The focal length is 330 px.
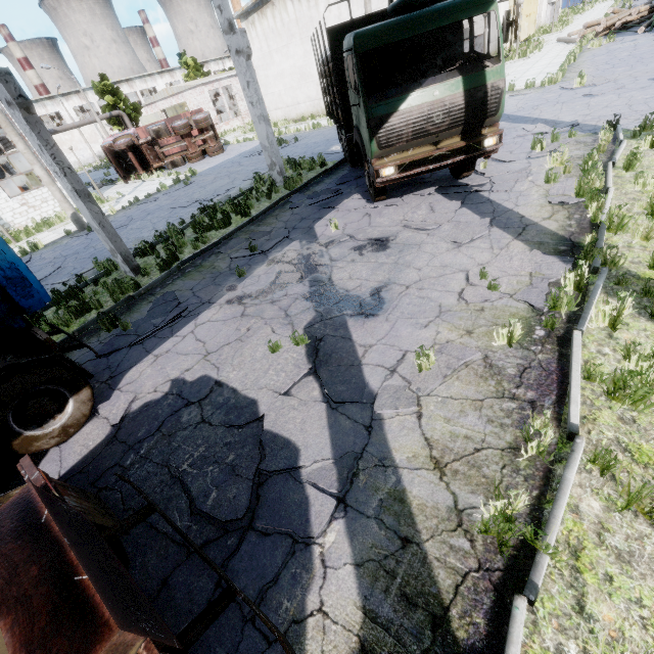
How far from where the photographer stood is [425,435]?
3582 millimetres

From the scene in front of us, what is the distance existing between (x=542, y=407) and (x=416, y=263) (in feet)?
11.7

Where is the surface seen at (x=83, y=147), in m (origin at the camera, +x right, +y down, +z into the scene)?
(-40.74, -29.98, 54.66)

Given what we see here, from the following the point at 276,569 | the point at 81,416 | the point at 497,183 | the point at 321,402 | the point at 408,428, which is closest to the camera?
the point at 276,569

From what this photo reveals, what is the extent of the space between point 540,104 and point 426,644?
57.5 feet

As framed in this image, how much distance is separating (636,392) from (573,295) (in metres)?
1.57

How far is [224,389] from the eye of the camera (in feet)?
16.2

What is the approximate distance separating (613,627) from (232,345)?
532cm

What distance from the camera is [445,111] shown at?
6.80 m

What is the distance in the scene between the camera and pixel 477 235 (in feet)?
21.0

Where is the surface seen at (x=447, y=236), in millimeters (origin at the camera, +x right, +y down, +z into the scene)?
(2509, -1889, 6832)

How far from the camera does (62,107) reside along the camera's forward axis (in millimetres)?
51625

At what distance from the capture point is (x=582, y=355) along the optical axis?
12.7ft

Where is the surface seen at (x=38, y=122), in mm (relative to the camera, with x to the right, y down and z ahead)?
(-6442, -4572, 7297)

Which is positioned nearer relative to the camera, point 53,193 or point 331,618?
point 331,618

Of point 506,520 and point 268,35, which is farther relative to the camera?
point 268,35

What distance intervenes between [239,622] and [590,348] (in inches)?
182

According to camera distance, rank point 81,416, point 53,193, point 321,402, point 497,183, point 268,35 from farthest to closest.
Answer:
point 268,35 → point 53,193 → point 497,183 → point 81,416 → point 321,402

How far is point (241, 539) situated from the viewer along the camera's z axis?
10.6 feet

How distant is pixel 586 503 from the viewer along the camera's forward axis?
2766 mm

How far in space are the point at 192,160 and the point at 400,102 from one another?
23.8 meters

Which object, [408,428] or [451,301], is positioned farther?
[451,301]

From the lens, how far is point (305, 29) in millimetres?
24578
